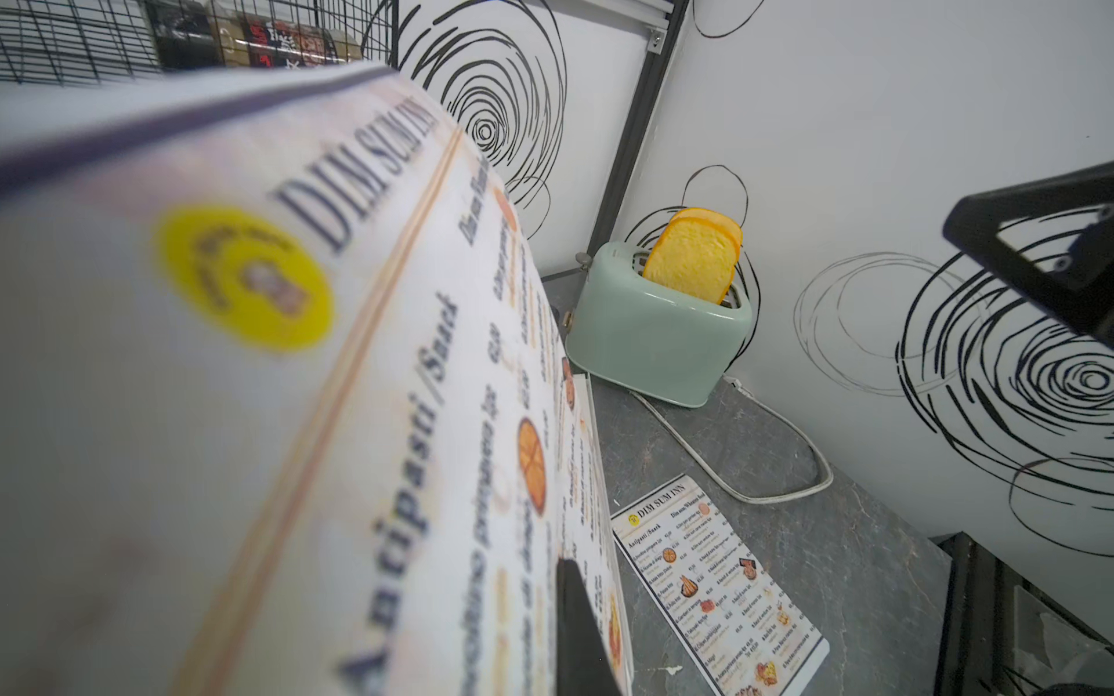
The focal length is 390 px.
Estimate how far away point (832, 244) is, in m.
0.566
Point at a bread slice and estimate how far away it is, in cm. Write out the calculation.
Position in the image: (693, 252)
Opposite edges: (659, 237), (736, 266)
Apparent span = sqrt((736 - 659)^2 + (266 - 237)^2) = 82 px
Real span ≈ 10.2 cm
Distance from the camera = focal length * real span / apparent span = 390 * 10.2 / 82 = 48.5 cm
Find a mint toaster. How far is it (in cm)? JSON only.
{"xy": [656, 337], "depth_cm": 51.9}
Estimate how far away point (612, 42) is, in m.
0.603
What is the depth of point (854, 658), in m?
0.391
